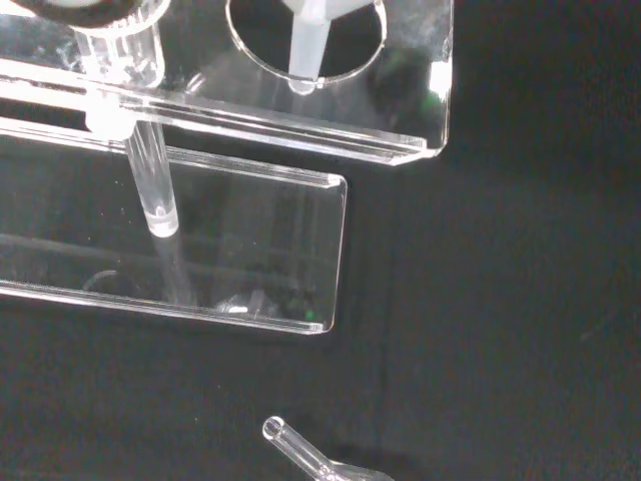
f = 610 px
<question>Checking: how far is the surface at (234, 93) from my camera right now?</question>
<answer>16.6 cm</answer>
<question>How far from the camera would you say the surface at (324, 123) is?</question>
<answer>16.8 cm</answer>
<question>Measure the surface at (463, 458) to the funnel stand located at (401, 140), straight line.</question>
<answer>21.9 cm</answer>
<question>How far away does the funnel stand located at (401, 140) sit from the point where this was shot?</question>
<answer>17.0 cm</answer>
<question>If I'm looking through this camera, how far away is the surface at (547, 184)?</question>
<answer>39.8 cm</answer>
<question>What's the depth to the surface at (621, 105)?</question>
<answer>43.2 cm</answer>
